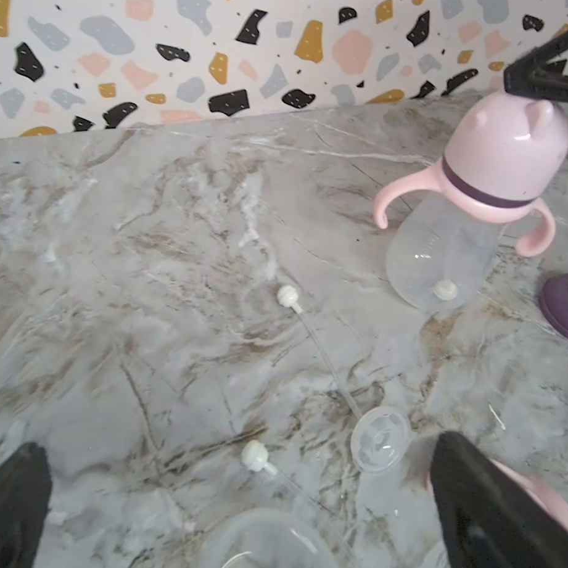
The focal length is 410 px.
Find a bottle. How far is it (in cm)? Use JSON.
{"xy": [493, 172], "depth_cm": 26.2}
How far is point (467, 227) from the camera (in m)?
0.321
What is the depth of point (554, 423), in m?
0.318
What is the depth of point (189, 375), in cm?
33.7
